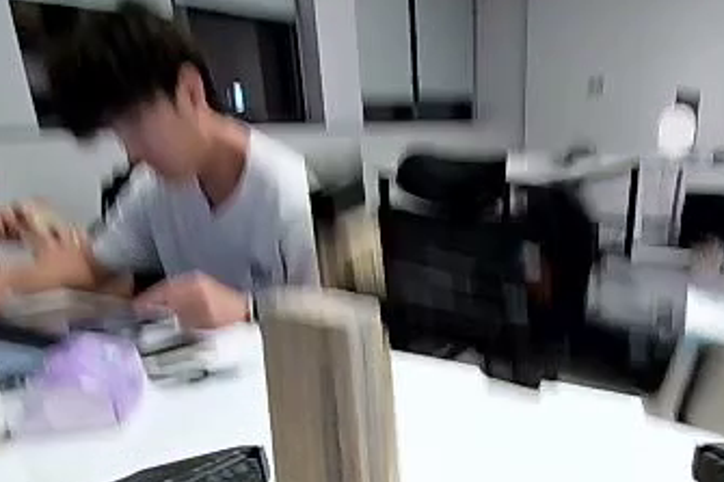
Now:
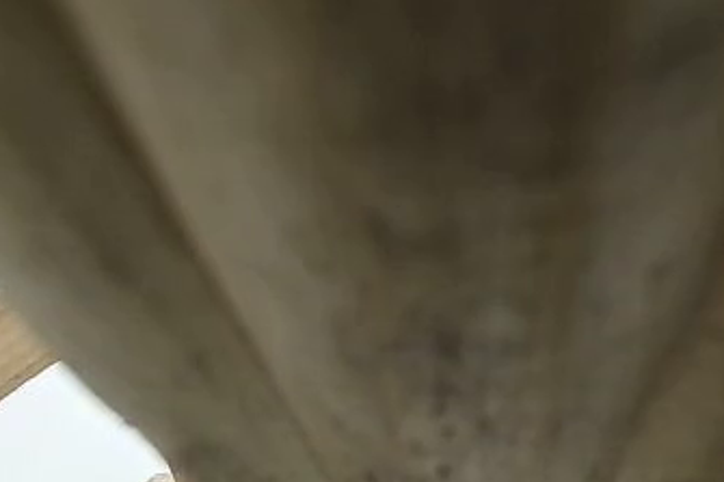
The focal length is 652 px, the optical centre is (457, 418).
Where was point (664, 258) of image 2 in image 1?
out of view
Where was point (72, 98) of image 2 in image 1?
out of view
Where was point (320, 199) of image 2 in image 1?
out of view
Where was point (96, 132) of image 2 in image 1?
out of view
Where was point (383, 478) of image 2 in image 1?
out of view
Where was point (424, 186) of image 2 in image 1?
out of view
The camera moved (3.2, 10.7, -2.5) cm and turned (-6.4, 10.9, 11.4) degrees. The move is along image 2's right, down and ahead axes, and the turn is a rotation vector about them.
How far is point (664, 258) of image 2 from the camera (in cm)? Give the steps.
Same point in image 1: out of view, so can't triangulate
Depth by eye ≈ 3.7 cm
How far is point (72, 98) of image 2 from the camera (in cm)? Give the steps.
Same point in image 1: out of view, so can't triangulate
Depth by eye ≈ 3.1 cm
